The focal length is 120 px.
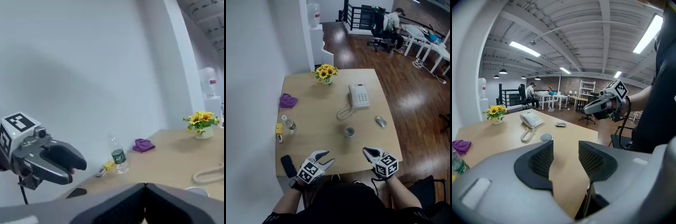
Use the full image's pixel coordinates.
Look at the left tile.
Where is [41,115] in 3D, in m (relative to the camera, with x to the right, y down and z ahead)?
(-0.350, 0.012, 0.606)

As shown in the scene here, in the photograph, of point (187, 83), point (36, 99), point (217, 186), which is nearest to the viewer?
point (217, 186)

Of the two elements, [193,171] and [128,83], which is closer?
[193,171]

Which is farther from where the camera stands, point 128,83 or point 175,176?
point 128,83

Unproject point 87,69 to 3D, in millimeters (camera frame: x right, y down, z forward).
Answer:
(-154, -265, 779)

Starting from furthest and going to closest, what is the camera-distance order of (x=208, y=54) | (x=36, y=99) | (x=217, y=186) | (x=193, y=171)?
(x=208, y=54) > (x=36, y=99) > (x=193, y=171) > (x=217, y=186)

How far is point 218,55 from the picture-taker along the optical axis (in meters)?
3.814

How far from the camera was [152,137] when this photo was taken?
983mm

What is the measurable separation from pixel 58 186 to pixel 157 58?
1.403 m

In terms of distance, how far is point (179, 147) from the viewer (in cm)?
64.6

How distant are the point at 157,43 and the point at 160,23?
22.2 cm

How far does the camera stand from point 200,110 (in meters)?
1.226

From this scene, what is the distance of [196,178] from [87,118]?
0.640 meters

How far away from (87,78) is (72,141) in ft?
1.256

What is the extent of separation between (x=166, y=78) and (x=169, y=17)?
666 millimetres

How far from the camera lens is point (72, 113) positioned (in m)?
0.696

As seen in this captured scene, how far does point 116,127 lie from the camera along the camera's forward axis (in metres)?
0.845

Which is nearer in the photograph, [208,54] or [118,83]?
[118,83]

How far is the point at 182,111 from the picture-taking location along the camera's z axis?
45.63 inches

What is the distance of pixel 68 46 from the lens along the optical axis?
28.25 inches

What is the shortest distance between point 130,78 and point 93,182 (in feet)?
2.578

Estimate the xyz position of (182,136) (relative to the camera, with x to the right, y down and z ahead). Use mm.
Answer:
(502, 176, 775)

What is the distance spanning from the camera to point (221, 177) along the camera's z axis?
11.04 inches
